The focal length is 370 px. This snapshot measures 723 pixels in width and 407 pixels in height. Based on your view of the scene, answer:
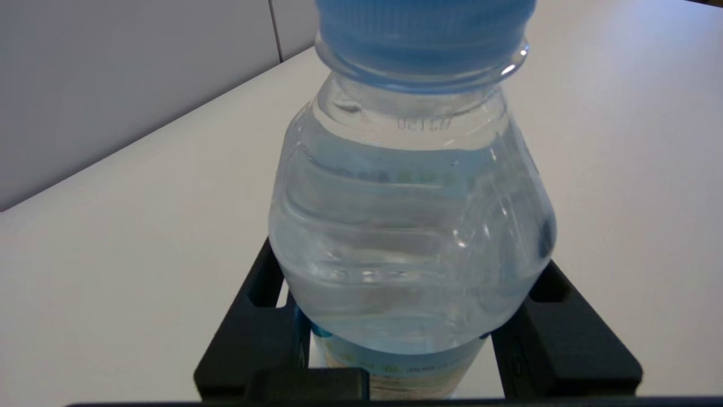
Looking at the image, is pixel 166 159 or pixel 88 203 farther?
pixel 166 159

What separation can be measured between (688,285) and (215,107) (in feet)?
1.21

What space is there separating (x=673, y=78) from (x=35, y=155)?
1.775ft

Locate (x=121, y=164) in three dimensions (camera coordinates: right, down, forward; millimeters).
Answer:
(-191, -34, 280)

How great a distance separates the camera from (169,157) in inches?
11.24

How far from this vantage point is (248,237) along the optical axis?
23.2 centimetres

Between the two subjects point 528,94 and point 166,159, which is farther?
point 528,94

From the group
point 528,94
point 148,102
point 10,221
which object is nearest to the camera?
point 10,221

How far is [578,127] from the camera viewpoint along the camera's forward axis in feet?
0.98

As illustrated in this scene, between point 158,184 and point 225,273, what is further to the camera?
point 158,184

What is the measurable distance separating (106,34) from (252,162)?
13.0 cm

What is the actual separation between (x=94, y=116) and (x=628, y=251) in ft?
1.24

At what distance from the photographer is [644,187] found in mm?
253

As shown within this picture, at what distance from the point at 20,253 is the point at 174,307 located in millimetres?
116

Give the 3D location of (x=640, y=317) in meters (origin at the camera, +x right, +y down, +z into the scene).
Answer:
(0.145, 0.058, 0.191)

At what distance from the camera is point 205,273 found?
215 mm

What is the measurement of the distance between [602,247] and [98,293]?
29.9 cm

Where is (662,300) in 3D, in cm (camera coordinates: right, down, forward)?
(16.2, 5.0, 19.7)

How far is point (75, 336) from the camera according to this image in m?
0.19

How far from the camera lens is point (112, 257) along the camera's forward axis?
0.22m

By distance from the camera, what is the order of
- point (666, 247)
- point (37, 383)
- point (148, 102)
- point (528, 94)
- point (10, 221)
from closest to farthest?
point (37, 383) → point (666, 247) → point (10, 221) → point (148, 102) → point (528, 94)

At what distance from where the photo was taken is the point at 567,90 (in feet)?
1.10

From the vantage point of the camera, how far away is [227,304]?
0.660 ft
